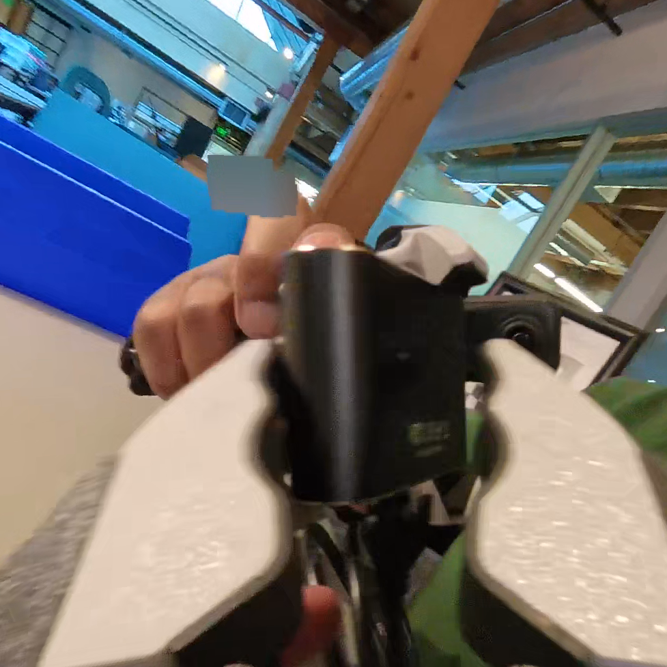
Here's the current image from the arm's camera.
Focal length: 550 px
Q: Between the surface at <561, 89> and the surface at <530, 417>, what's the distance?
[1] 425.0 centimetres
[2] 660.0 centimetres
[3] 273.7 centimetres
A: 1
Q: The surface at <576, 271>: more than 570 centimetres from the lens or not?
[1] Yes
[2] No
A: 2
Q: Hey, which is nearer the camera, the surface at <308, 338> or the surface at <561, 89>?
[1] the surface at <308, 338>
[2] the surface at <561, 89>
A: 1
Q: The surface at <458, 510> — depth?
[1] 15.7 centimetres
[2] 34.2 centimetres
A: 1
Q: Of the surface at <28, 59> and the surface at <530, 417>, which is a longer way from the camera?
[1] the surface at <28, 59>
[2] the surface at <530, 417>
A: 1
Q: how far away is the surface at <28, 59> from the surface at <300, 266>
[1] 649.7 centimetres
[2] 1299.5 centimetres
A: 1
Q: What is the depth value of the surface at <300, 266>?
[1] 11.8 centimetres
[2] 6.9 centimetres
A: 1
